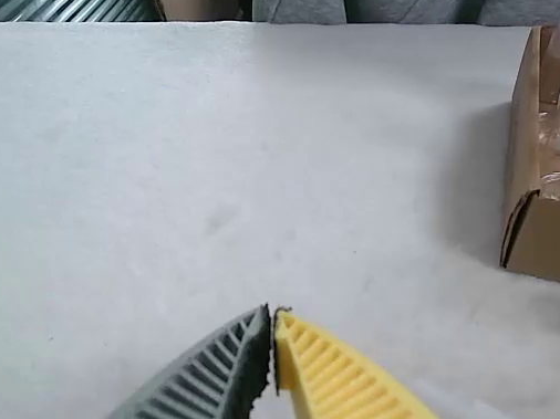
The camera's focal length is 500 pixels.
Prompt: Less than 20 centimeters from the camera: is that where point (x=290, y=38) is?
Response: No.

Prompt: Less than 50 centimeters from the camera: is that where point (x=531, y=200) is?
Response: Yes.

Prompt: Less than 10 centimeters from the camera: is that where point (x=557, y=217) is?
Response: No.

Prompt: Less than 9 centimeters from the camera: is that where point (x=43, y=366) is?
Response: No.

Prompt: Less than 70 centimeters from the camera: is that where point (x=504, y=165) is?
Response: Yes.

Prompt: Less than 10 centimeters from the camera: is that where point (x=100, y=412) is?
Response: No.

